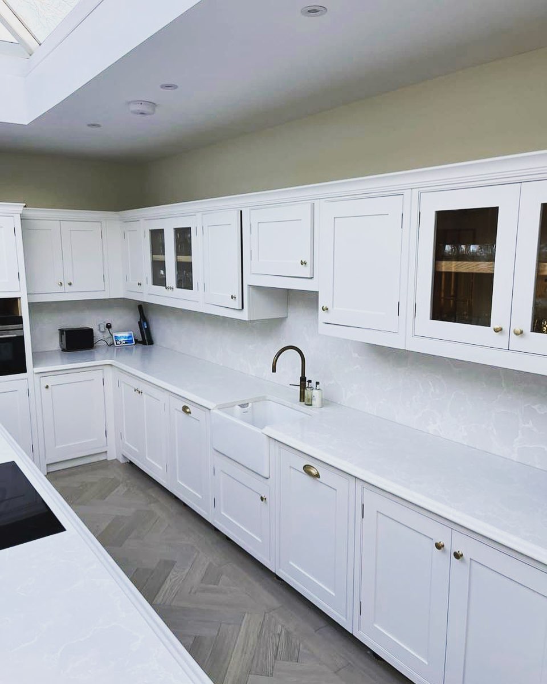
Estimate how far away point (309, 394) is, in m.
3.029
